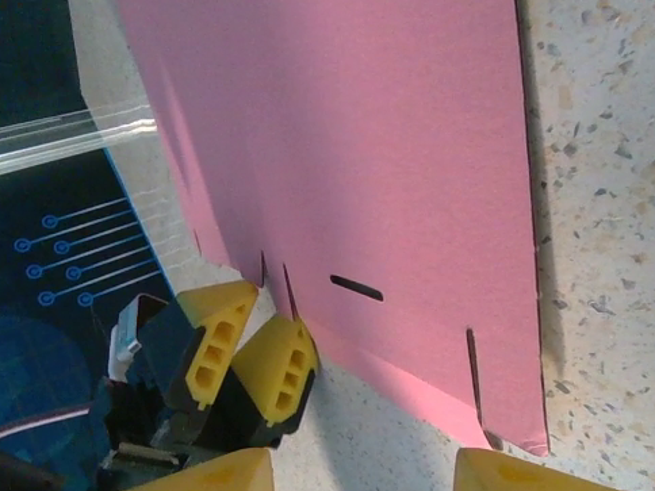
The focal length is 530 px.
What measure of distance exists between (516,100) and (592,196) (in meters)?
0.029

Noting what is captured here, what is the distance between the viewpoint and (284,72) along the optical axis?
0.216m

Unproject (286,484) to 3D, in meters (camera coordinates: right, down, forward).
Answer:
(-0.040, 0.235, 0.507)

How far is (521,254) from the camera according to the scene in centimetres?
14.0

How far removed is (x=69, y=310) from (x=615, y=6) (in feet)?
2.242

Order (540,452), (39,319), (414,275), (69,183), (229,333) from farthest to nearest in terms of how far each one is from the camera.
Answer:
1. (69,183)
2. (39,319)
3. (229,333)
4. (414,275)
5. (540,452)

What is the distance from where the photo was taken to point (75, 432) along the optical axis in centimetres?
61.8

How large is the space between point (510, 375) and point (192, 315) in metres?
0.155

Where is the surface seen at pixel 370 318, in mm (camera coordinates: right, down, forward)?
(18, 32, 226)

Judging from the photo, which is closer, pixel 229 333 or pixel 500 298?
pixel 500 298

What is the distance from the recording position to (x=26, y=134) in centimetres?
68.0

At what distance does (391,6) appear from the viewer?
151 mm

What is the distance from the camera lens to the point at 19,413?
1.991 ft

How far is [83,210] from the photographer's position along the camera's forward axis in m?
0.705

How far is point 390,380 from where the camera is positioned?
9.08 inches

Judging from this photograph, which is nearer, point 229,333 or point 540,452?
point 540,452

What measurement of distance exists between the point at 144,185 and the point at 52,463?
336mm

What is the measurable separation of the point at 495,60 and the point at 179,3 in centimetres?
21.8

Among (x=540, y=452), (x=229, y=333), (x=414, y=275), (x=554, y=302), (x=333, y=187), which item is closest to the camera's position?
(x=554, y=302)

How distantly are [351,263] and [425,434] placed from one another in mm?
81

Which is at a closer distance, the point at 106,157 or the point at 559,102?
the point at 559,102

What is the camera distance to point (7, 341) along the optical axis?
0.627 metres

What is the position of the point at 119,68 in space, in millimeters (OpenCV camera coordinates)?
(-173, -147, 459)
